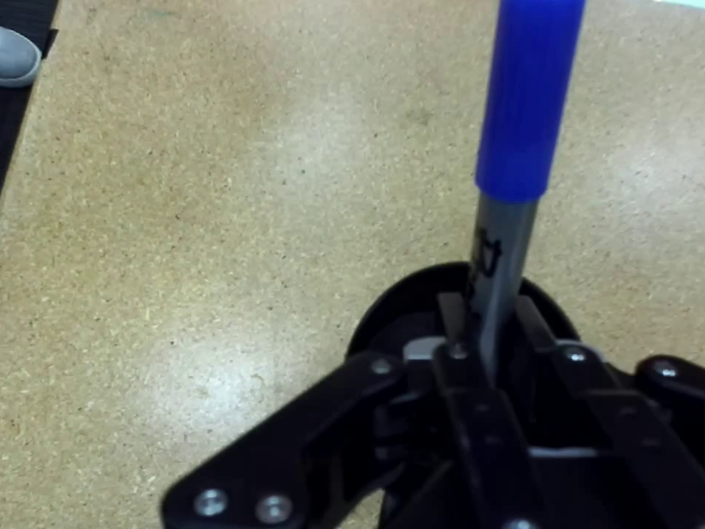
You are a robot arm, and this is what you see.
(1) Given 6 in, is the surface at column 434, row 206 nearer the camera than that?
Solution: No.
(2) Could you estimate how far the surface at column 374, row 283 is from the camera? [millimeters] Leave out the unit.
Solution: 292
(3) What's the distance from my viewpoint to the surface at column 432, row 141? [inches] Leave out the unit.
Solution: 12.2
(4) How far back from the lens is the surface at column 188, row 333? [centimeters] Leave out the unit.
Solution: 28.6
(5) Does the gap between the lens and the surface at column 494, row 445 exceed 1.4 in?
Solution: Yes.
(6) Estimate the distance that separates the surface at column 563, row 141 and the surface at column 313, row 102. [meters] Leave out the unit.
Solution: 0.147
